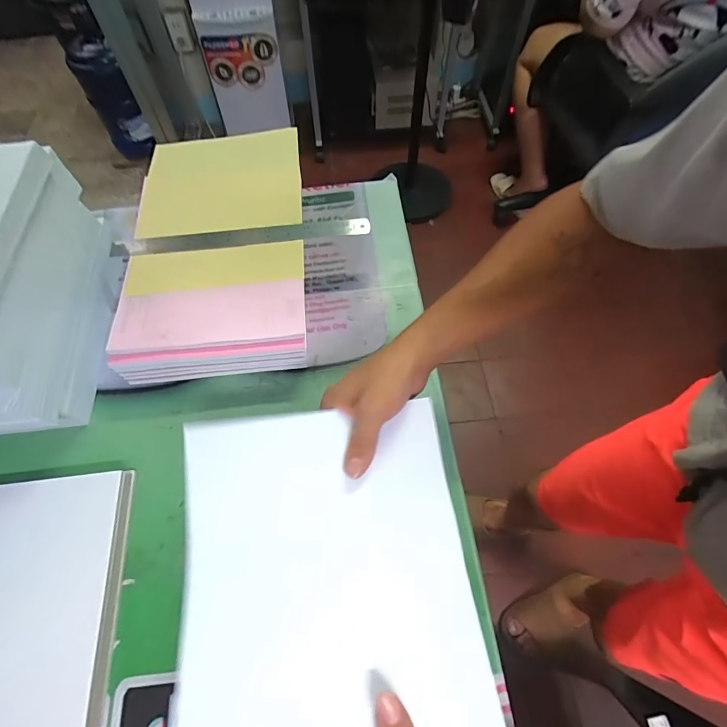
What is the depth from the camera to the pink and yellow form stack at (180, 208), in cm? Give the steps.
Edges: (206, 140), (206, 377)
Real size parallel to the image plane ≈ 30.9 cm
Size in the image = 377 - 140 = 237 px
Focal length ≈ 400 px
Depth = focal length · real size / size in the image = 400 · 30.9 / 237 = 52.2 cm
